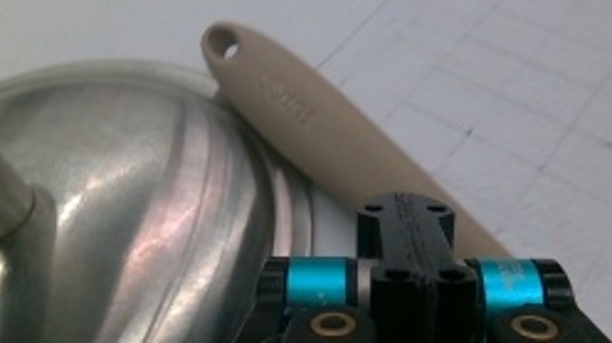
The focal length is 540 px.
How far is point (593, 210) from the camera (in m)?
0.143
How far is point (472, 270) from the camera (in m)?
0.078
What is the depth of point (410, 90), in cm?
17.3
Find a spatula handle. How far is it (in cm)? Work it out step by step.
Pixel: (304, 124)
Edges: (321, 184), (372, 124)
Size in pixels = sqrt((372 - 321)^2 + (184 - 124)^2) = 79 px
Actual size: about 2.1 cm
Distance from the camera = focal length * actual size / size in pixels = 540 * 2.1 / 79 = 14.4 cm
